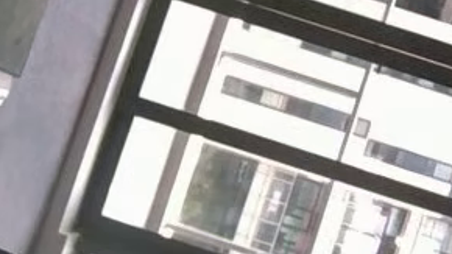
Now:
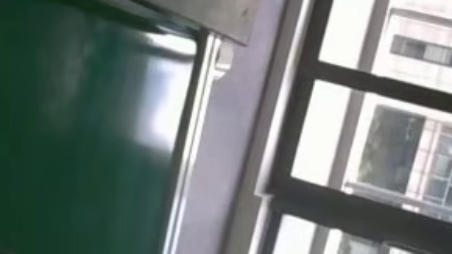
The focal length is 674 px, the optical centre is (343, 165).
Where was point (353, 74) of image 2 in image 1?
[175, 113]
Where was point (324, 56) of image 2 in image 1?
[146, 93]
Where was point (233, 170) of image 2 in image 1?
[35, 206]
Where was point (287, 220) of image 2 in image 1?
out of view
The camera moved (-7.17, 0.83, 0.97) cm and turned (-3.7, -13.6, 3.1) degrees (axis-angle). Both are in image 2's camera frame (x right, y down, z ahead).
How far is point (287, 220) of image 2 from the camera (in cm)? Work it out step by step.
In image 1: out of view, so can't triangulate
Depth by eye ≈ 287.2 cm
